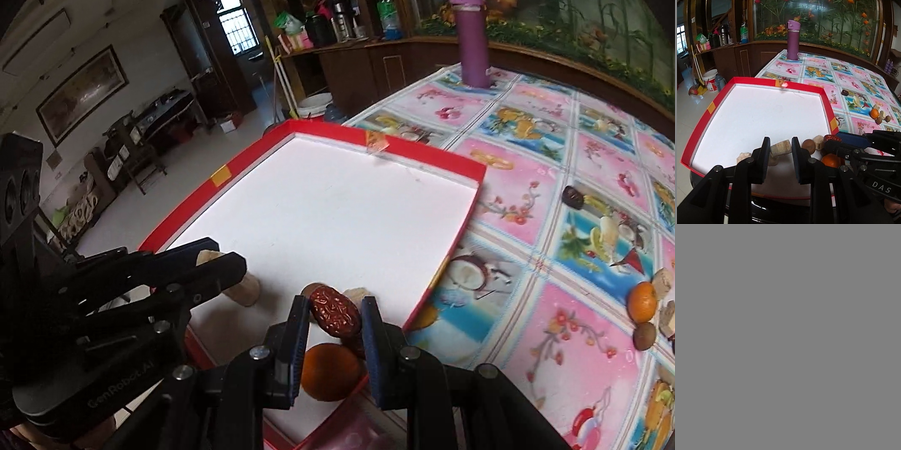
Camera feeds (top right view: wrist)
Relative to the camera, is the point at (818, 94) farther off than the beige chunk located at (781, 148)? Yes.
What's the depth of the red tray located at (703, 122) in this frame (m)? The camera is 0.161 m from the red tray located at (703, 122).
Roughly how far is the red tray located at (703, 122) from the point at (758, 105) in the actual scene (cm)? About 12.7 cm.
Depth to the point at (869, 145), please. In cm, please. Somewhere near 11.0 cm.
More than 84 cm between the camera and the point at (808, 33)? Yes.
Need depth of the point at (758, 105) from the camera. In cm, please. Around 23.7 cm.
